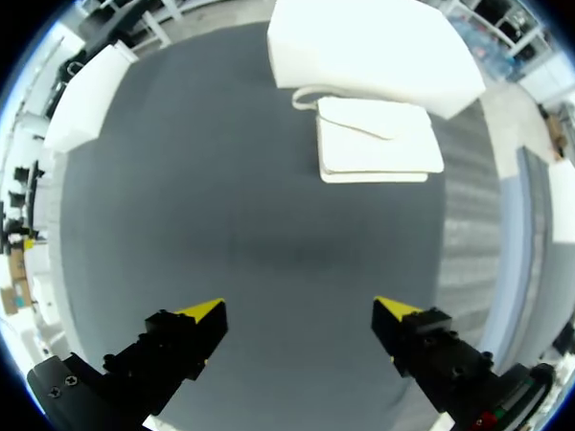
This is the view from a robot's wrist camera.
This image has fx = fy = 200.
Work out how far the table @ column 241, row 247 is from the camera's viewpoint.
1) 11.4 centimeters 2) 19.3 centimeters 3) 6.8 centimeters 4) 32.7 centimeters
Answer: 4) 32.7 centimeters
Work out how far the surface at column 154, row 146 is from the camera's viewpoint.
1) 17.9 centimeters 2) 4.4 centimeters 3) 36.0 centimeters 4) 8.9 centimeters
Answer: 3) 36.0 centimeters
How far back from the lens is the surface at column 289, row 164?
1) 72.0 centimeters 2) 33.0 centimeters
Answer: 2) 33.0 centimeters
